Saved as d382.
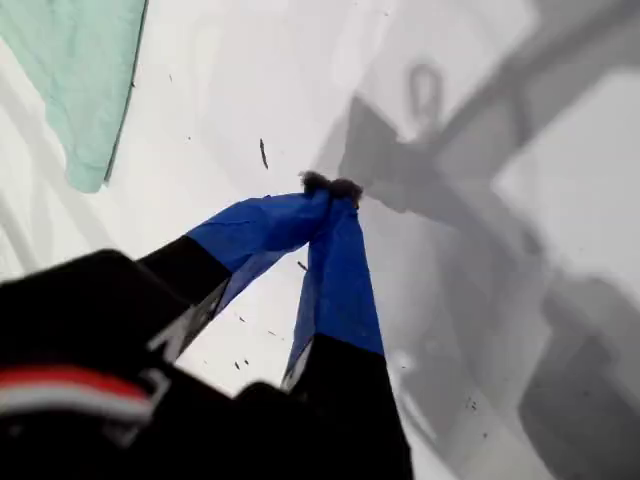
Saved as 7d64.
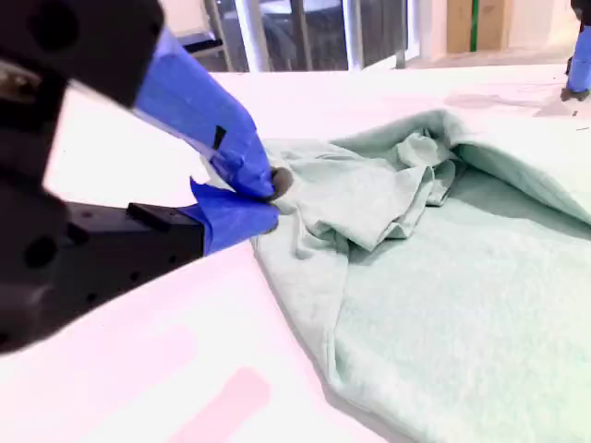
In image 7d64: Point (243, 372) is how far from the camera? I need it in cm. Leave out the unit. 16.1
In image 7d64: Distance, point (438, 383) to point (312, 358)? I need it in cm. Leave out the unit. 5.2
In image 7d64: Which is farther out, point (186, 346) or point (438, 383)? point (186, 346)
